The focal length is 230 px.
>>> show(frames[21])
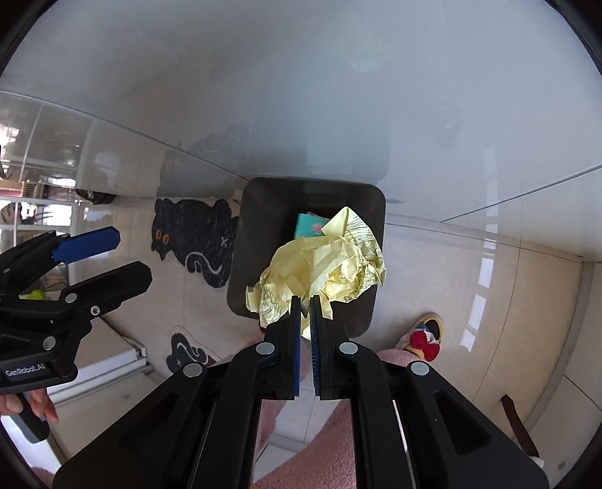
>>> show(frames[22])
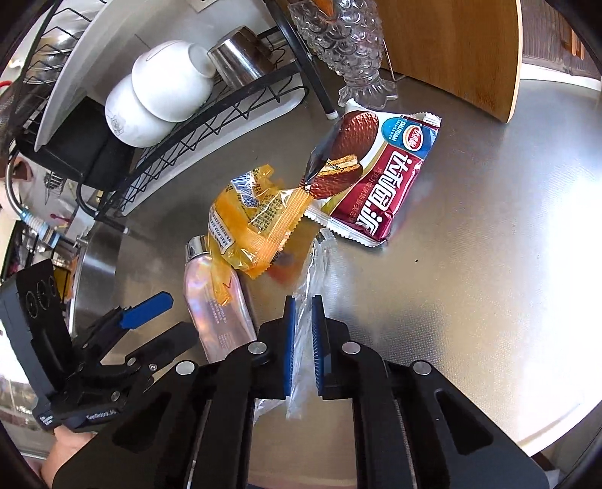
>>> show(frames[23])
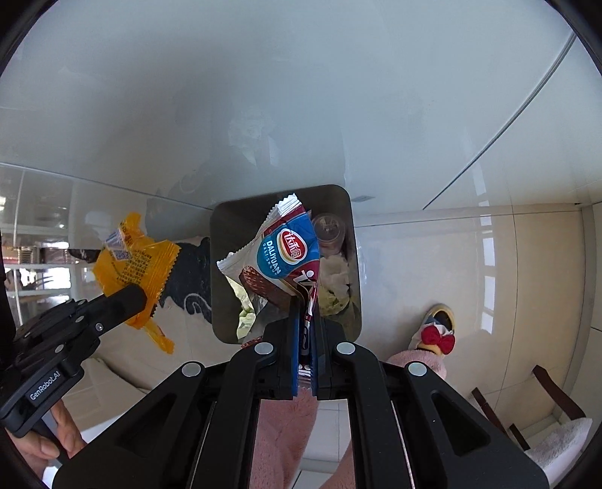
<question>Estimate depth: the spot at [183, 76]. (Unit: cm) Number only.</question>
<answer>7.8</answer>
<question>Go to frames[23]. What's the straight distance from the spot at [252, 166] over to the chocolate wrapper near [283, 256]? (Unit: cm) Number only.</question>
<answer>13.0</answer>
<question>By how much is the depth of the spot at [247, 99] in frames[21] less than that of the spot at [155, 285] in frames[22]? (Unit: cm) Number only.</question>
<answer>12.4</answer>
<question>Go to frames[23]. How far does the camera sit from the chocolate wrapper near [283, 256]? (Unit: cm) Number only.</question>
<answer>11.6</answer>
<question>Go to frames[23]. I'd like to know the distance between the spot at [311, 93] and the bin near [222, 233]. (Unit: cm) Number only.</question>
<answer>25.5</answer>
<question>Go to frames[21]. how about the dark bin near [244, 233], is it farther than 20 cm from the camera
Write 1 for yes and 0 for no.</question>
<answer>1</answer>
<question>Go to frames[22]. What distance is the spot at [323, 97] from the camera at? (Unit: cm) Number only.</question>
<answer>18.9</answer>
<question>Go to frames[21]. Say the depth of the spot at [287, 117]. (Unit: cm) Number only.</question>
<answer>14.0</answer>
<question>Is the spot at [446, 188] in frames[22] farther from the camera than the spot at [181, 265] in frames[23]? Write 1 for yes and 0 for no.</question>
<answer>0</answer>
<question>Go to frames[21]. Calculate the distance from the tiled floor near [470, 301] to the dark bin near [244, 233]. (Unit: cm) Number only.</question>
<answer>65.9</answer>
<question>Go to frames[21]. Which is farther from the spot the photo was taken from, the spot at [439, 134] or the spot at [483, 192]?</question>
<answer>spot at [483, 192]</answer>
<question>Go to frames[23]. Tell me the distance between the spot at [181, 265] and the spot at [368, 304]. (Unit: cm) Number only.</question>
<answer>68.2</answer>
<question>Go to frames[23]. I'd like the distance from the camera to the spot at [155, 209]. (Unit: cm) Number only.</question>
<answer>31.3</answer>
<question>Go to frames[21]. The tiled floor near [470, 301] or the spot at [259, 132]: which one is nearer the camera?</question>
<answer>spot at [259, 132]</answer>
